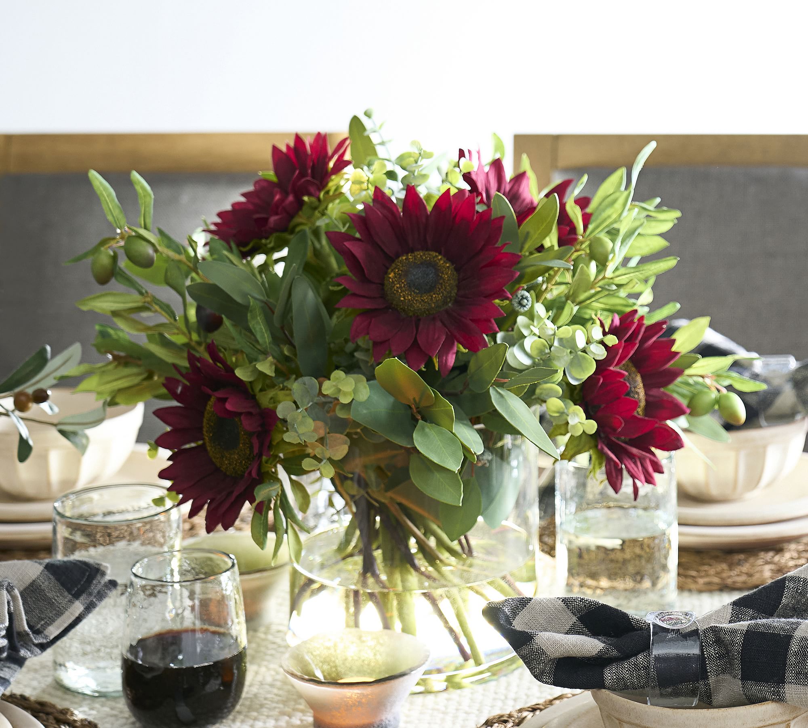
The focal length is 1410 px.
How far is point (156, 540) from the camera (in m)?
0.896
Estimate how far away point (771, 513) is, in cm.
106.1
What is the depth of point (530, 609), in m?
0.767
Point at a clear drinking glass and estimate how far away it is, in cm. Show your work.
Position in the image: (118, 547)
Opposite edges: (81, 691), (126, 484)
Span in the image = sqrt((126 - 81)^2 + (691 - 484)^2) = 212 px
True span ≈ 13.3 cm
Distance from the camera = focal length * true span / span in the image = 1410 * 13.3 / 212 = 88.5 cm
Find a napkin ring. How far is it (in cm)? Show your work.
Position in the image: (674, 659)
Opposite edges: (673, 610), (674, 707)
Span in the image = sqrt((674 - 673)^2 + (707 - 610)^2) = 97 px
True span ≈ 4.8 cm
Distance from the camera = focal length * true span / span in the image = 1410 * 4.8 / 97 = 69.8 cm
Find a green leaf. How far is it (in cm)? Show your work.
Position in the image: (308, 327)
Opposite edges: (301, 276), (316, 376)
Span in the image = sqrt((316 - 301)^2 + (376 - 276)^2) = 101 px
True span ≈ 5.9 cm
Distance from the camera = focal length * true span / span in the image = 1410 * 5.9 / 101 = 82.4 cm
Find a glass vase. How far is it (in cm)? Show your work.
Position in the image: (423, 561)
Opposite edges: (290, 614), (537, 515)
Span in the image = sqrt((537 - 290)^2 + (614 - 515)^2) = 266 px
True span ≈ 16.5 cm
Distance from the camera = focal length * true span / span in the image = 1410 * 16.5 / 266 = 87.5 cm
